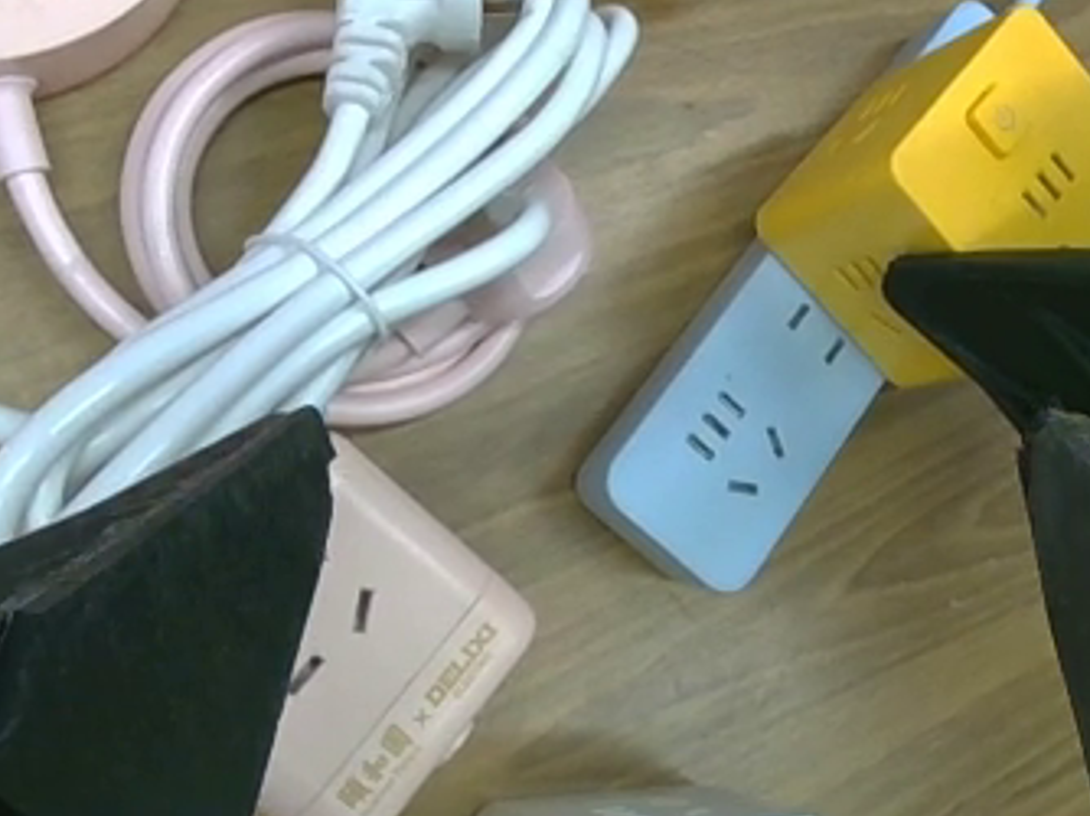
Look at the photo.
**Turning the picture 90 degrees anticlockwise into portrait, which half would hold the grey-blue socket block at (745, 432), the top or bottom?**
top

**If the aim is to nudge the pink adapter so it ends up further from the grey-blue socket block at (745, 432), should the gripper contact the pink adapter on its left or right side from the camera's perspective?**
right

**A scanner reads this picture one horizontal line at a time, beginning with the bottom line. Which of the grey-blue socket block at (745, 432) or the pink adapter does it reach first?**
the pink adapter

